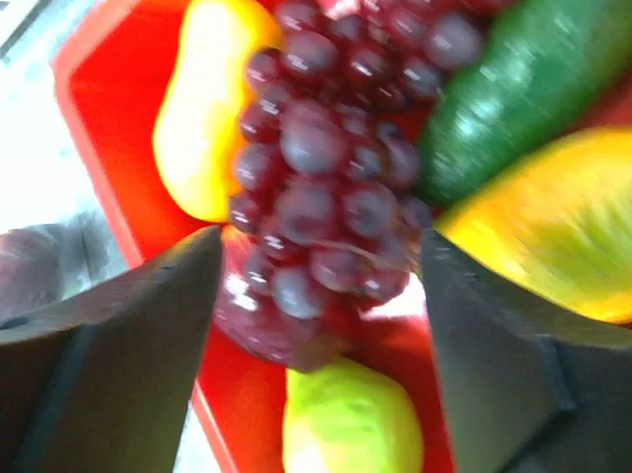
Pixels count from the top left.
Question: What's the straight-line gap from fingertip to the green pear seen at column 349, row 424, in millimeters? Digits only.
Answer: 109

Question: Which way is the yellow fruit seen at column 202, row 127 from the gripper, left or right?
Answer: left

Question: left shift needed to align gripper with the green cucumber seen at column 530, row 77?
Answer: no

Question: Compute the distance along the gripper's forward axis from the finger tips to the yellow fruit seen at column 202, row 127. I need it in millimeters. Digits only.
Answer: 79

Question: What's the along-axis gap between the gripper tips and the purple grapes seen at column 332, row 169, in millimeters? Digits only.
Answer: 25

Question: Is the yellow-orange mango seen at column 579, row 223 left or right of the robot hand?
Answer: right

